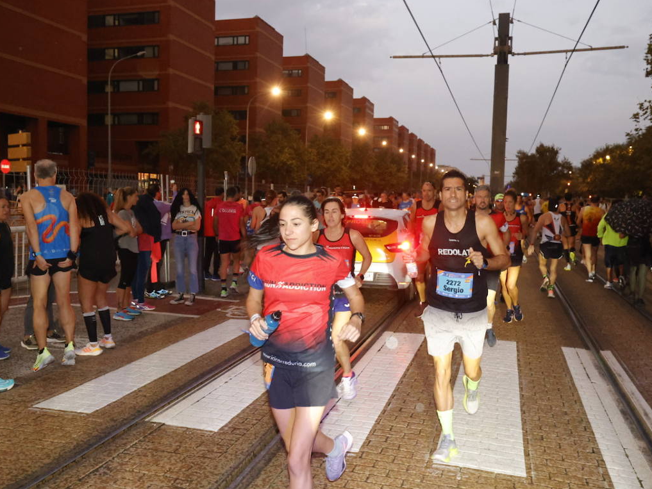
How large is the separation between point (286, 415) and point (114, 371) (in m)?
3.78

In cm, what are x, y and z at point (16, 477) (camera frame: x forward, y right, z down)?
(403, -195, 146)

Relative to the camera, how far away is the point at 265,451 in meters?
4.52

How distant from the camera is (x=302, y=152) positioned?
6351 cm

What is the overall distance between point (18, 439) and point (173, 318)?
4872mm

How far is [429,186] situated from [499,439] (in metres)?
5.49

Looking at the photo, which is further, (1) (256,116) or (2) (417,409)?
(1) (256,116)

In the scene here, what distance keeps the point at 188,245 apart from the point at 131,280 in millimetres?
1403

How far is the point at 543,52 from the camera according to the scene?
794 inches

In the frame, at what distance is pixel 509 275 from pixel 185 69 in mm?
53254

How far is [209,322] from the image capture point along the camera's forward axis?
9.20 m

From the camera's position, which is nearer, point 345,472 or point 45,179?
point 345,472

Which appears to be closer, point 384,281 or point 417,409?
point 417,409

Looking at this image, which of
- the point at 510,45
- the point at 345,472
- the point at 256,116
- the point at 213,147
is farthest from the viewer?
the point at 256,116

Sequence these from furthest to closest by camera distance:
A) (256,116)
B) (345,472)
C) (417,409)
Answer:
(256,116) > (417,409) > (345,472)

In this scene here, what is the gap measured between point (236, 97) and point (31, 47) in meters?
35.0

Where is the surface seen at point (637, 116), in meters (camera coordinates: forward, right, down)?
(25.88, 12.55, -5.17)

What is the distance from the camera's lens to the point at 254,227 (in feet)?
40.5

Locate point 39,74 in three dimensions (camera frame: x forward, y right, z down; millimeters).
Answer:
(42223, -18998, -11262)

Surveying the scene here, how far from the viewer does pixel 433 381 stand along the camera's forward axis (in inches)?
248

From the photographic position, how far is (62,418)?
16.7ft

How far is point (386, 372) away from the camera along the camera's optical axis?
6.65m

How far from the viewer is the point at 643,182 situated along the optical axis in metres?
55.0
